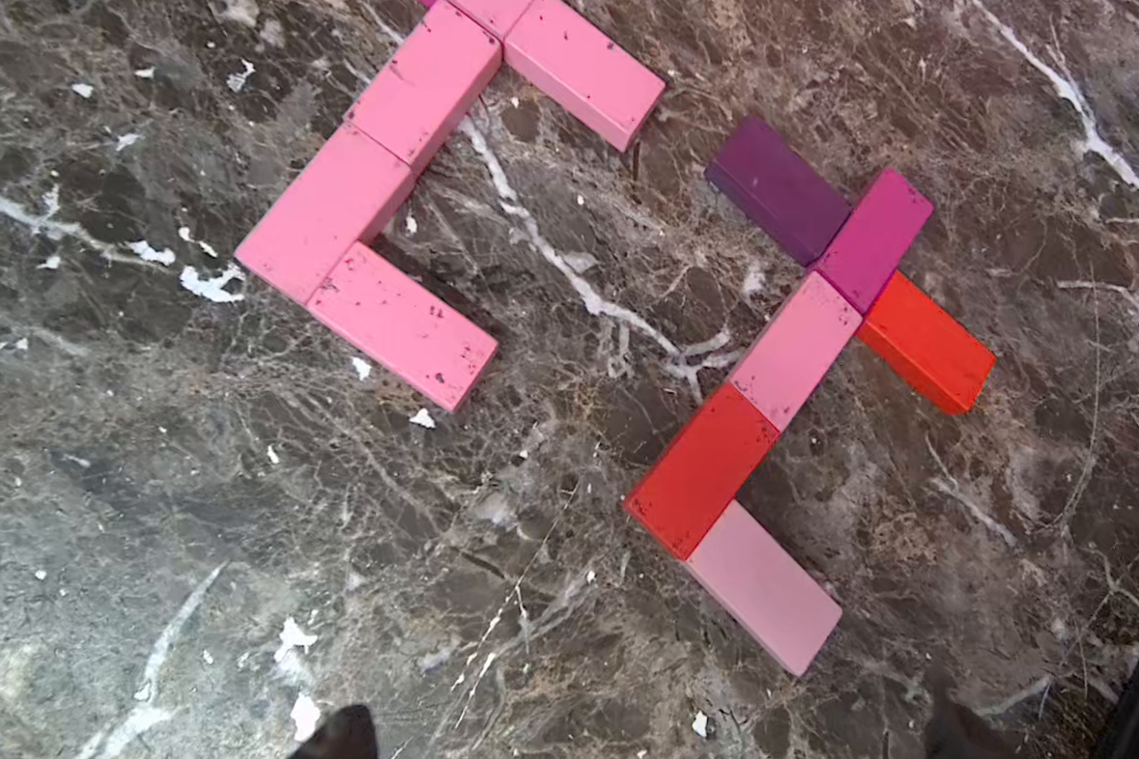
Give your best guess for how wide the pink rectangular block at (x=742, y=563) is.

Roughly 3.0cm

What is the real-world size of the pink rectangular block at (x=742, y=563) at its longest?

Roughly 6.0cm

